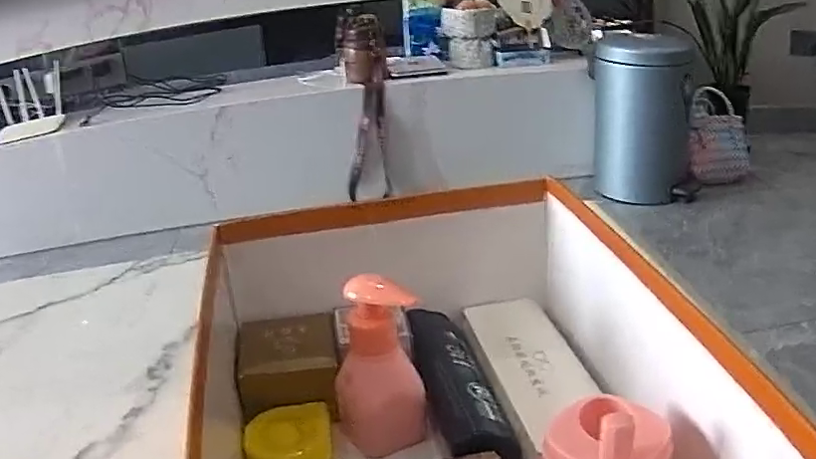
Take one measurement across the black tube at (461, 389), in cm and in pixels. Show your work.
Actual span ≈ 3.6 cm
Endpoints: (429, 406), (486, 377)
Apparent span = sqrt((486 - 429)^2 + (406 - 377)^2) = 64 px
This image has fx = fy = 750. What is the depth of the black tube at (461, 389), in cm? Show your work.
Distance from the camera = focal length * actual span / apparent span = 750 * 3.6 / 64 = 42.2 cm
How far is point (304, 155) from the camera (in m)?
1.778
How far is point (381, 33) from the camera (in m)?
1.913
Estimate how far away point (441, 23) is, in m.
1.854
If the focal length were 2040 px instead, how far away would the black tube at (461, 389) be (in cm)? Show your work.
Distance from the camera = focal length * actual span / apparent span = 2040 * 3.6 / 64 = 114.8 cm
